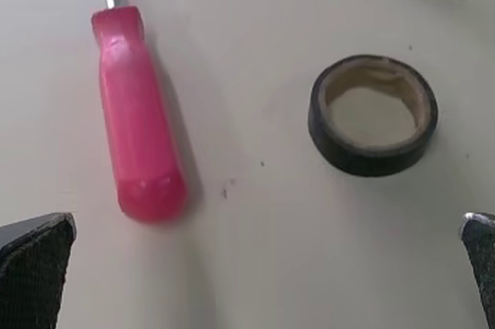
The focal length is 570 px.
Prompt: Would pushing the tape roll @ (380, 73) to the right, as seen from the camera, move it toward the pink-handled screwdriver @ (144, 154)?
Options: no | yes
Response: no

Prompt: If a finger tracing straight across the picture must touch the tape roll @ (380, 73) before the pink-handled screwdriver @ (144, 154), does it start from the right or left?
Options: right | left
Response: right

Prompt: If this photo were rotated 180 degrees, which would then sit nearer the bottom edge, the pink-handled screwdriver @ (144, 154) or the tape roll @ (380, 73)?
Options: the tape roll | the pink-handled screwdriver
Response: the tape roll

